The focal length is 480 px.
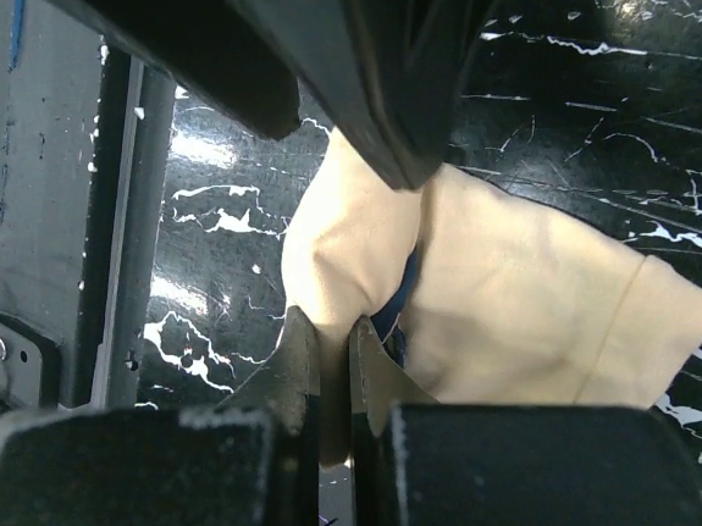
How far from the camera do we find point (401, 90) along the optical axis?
0.220 feet

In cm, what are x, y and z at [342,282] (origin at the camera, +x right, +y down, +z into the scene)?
(-0.2, 0.5, 12.8)

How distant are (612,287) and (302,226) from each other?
8.3 cm

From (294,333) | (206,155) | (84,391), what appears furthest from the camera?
(84,391)

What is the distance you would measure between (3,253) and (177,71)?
220mm

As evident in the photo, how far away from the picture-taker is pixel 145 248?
0.230 meters

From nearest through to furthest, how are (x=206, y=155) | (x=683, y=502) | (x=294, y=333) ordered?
(x=683, y=502), (x=294, y=333), (x=206, y=155)

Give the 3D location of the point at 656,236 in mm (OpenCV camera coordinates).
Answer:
(80, -7, 126)

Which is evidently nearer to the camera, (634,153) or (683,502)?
(683,502)

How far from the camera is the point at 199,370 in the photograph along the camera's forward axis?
201 mm

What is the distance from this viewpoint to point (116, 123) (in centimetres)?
21.7

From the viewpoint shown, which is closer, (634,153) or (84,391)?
(634,153)

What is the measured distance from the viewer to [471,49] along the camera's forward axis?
84mm

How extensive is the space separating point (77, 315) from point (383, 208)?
0.589 feet

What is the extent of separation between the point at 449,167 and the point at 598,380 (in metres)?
0.071

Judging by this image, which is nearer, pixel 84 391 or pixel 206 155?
pixel 206 155

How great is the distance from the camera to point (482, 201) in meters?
0.137

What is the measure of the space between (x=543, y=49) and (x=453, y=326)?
8.2 centimetres

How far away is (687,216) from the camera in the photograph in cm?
12.2

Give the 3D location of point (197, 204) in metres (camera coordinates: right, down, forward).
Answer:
(-0.062, -0.024, 0.192)

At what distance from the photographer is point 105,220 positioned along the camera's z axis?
228mm

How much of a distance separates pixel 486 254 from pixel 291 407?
0.082 metres

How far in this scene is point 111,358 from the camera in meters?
0.253
